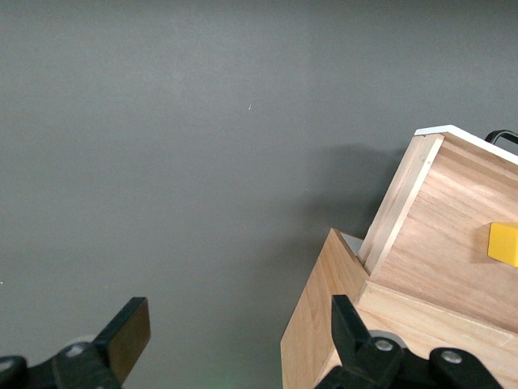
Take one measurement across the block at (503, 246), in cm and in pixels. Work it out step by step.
Physical span: about 5.1 cm
Endpoints: (503, 223), (503, 261)
Span in pixels = 261 - 223 = 38 px
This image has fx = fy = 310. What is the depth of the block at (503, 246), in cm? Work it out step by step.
Distance from the camera = focal length * physical span / span in pixels = 310 * 5.1 / 38 = 41.6 cm
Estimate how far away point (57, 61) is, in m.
0.508
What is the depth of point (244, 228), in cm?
56.8
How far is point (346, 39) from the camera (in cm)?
49.2
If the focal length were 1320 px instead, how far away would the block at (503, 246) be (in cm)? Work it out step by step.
Distance from the camera = focal length * physical span / span in pixels = 1320 * 5.1 / 38 = 177.2 cm
